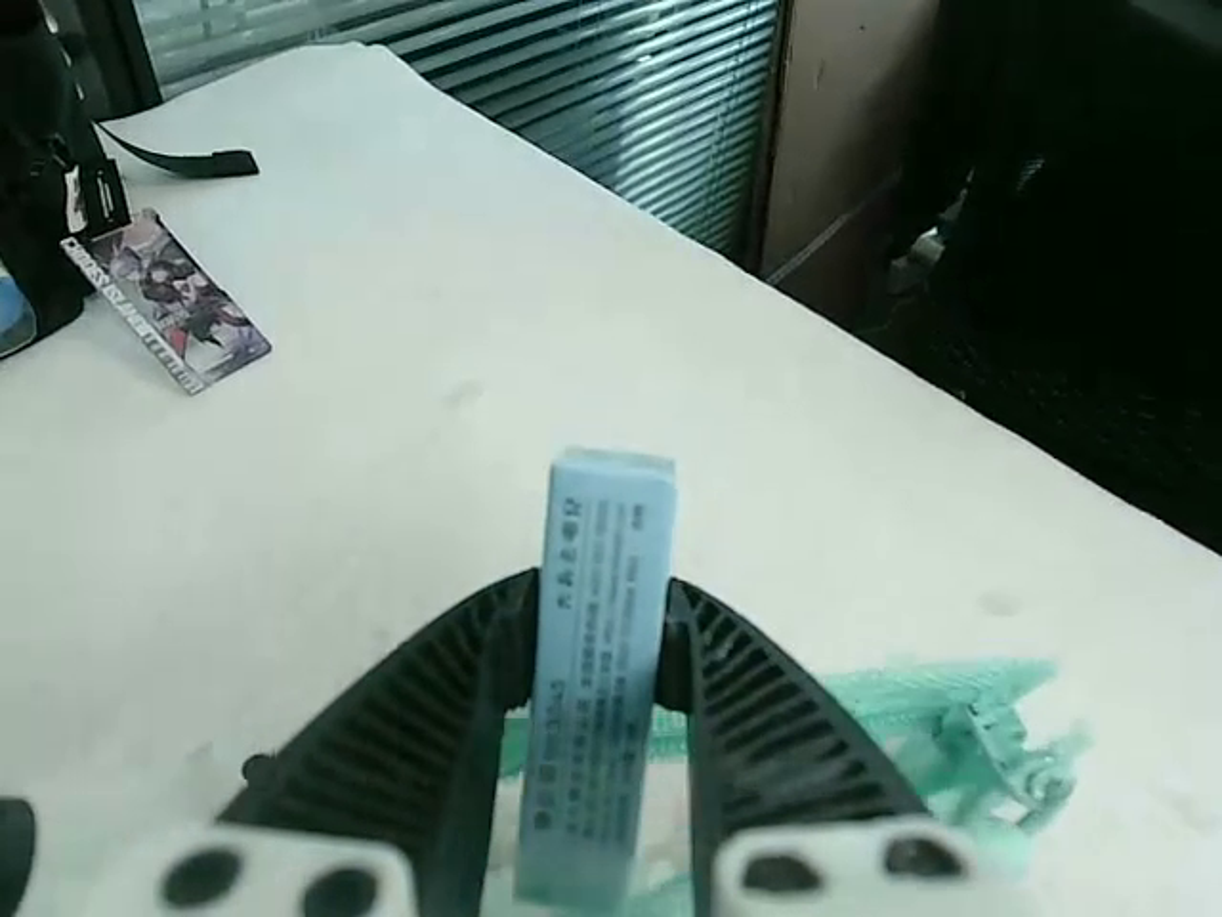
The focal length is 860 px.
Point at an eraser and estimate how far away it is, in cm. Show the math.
Pixel: (608, 633)
Endpoints: (534, 674), (654, 685)
Span in the image = sqrt((654 - 534)**2 + (685 - 674)**2) = 121 px
Real span ~ 1.7 cm
Depth = focal length * real span / span in the image = 860 * 1.7 / 121 = 12.1 cm
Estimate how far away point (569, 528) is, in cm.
12.4
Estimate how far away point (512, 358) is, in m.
0.427
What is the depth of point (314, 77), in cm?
59.1
